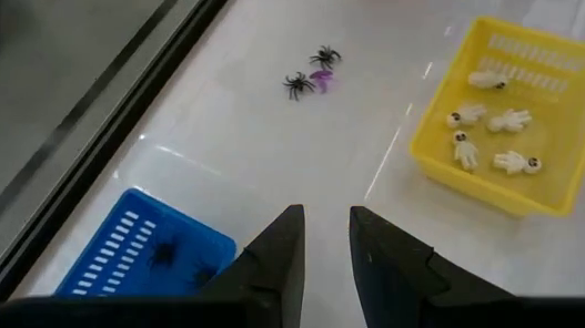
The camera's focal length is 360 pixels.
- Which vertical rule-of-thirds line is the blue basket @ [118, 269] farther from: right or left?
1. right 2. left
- 1
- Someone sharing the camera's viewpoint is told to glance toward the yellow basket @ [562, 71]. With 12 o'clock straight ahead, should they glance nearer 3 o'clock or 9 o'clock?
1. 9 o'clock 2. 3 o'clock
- 2
